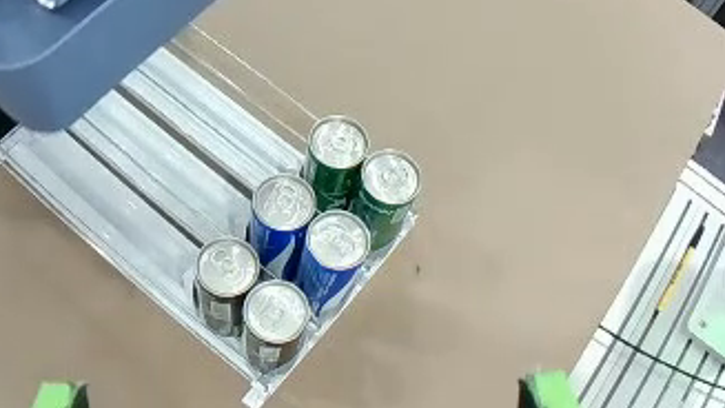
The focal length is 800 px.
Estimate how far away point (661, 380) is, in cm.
88.9
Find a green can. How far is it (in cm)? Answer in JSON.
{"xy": [389, 171], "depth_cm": 66.9}
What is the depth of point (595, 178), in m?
0.860
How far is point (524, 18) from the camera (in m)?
0.960
